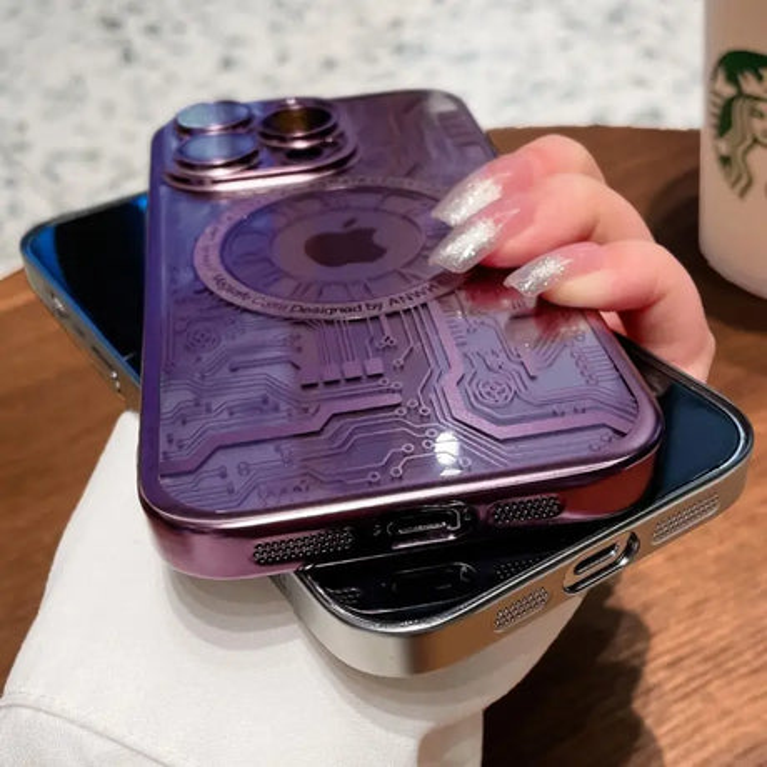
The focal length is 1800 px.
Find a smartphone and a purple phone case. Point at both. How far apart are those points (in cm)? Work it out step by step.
Smartphone: at (407, 581), depth ≈ 29.9 cm
Purple phone case: at (354, 347), depth ≈ 32.9 cm
Gap in the image plane ≈ 4.1 cm
Depth gap = 32.9 - 29.9 = 3.0 cm
Total distance = sqrt(gap in the image plane^2 + depth gap^2) = sqrt(4.1^2 + 3.0^2) = 5.1 cm
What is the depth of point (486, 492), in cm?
29.8
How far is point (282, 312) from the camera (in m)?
0.34
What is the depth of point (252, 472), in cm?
30.4
